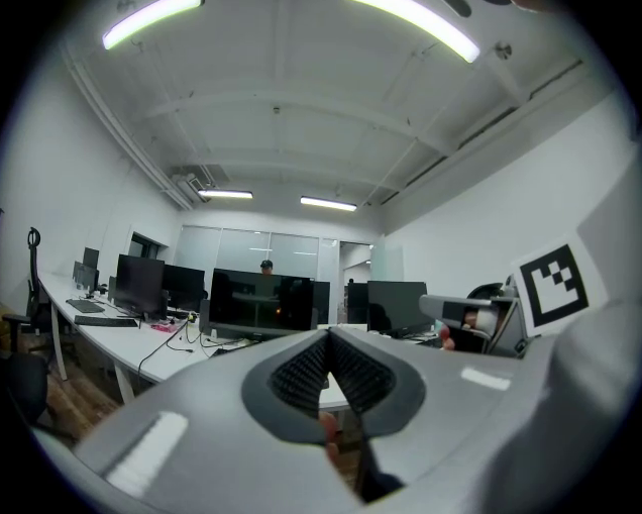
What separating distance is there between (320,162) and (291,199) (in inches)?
49.15

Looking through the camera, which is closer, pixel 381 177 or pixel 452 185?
pixel 452 185

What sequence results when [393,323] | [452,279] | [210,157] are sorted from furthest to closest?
[210,157] > [452,279] > [393,323]

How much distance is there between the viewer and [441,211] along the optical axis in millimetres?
2103

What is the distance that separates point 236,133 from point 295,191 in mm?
1931

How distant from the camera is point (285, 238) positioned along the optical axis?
3461mm

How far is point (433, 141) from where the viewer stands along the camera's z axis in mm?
1653

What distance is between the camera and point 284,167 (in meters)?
2.722

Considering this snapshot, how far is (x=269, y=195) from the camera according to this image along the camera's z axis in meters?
3.573

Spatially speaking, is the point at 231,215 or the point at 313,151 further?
the point at 231,215

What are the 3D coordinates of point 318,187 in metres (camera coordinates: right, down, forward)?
(-0.067, -1.771, 3.654)

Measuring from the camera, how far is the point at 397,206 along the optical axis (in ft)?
11.374

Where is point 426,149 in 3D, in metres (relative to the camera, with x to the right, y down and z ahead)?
(1.924, -1.964, 2.095)

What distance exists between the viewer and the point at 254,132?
6.763ft

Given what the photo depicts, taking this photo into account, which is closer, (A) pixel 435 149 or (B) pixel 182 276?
(B) pixel 182 276

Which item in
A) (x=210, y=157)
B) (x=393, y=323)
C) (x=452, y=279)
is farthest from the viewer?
(x=210, y=157)

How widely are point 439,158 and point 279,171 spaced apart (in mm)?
3294

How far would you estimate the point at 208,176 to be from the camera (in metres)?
2.532

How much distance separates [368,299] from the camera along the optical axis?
0.971 meters

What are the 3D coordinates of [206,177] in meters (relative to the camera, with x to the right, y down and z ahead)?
(-2.708, -1.879, 2.856)

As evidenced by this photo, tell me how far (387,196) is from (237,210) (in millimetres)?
3887

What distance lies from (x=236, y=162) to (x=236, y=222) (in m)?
1.373

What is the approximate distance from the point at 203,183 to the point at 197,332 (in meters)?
3.595
